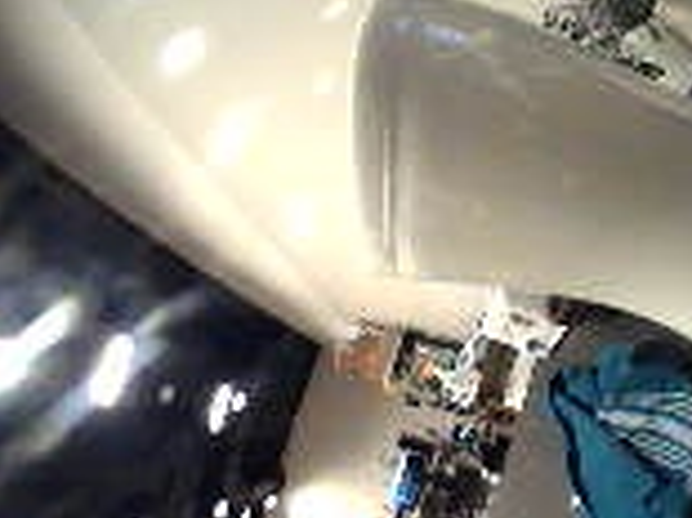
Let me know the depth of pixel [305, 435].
18.2ft
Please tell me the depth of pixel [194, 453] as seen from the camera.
12.4ft
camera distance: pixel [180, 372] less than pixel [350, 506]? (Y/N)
Y
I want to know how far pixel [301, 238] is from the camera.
6.3ft
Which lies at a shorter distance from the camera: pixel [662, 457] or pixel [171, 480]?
pixel [662, 457]
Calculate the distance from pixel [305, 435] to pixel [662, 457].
20.3ft
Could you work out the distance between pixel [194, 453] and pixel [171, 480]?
1.5ft
